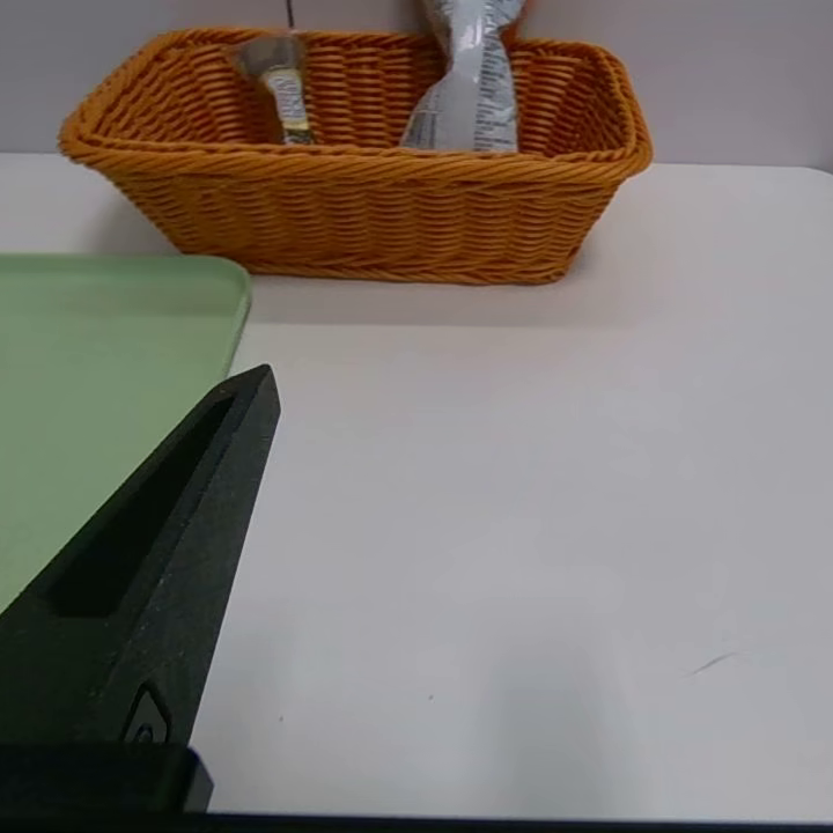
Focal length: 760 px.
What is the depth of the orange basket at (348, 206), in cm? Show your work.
True size: about 27.6 cm
Edge pixels: (60, 142), (644, 168)
Size in pixels = sqrt((644 - 60)^2 + (168 - 142)^2) = 585 px
Distance from the camera = focal length * true size / size in pixels = 760 * 27.6 / 585 = 35.9 cm
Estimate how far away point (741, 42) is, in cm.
51.9
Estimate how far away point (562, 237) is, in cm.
40.9
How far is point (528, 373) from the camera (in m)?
0.38
